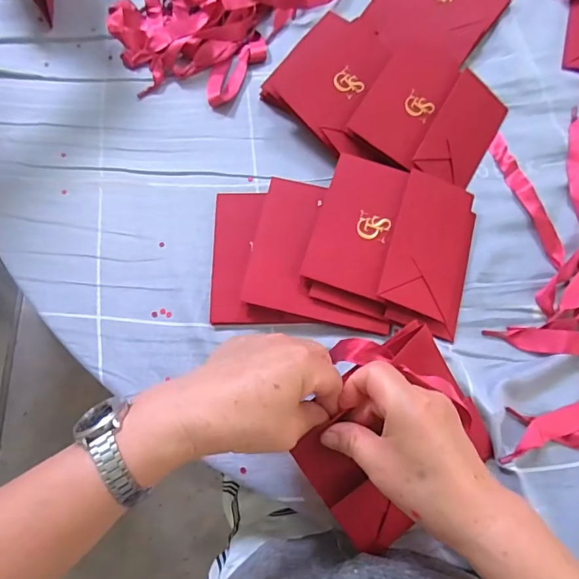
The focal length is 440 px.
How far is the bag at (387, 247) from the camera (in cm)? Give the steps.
Endpoints: (317, 218), (466, 268)
True size ≈ 15.3 cm
Size in the image = √((466 - 317)² + (268 - 218)²) = 157 px
Distance = focal length × true size / size in the image = 440 × 15.3 / 157 = 42.9 cm
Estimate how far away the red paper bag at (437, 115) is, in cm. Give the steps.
Endpoints: (375, 80), (485, 152)
True size ≈ 14.0 cm
Size in the image = √((485 - 375)² + (152 - 80)²) = 131 px
Distance = focal length × true size / size in the image = 440 × 14.0 / 131 = 47.0 cm
